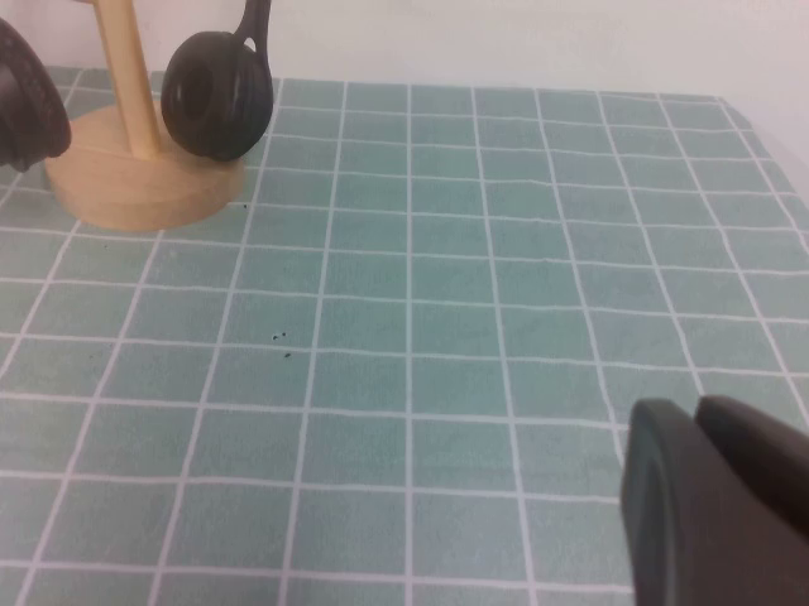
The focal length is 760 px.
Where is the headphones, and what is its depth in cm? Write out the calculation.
Pixel: (218, 81)
Edges: (216, 32), (216, 159)
Apparent span = 159 - 32 = 127 px
Actual span: about 7.1 cm
Distance from the camera = focal length * actual span / apparent span = 760 * 7.1 / 127 = 42.5 cm
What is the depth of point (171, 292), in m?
0.412
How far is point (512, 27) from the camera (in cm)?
57.8
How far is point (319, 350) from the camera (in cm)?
38.4
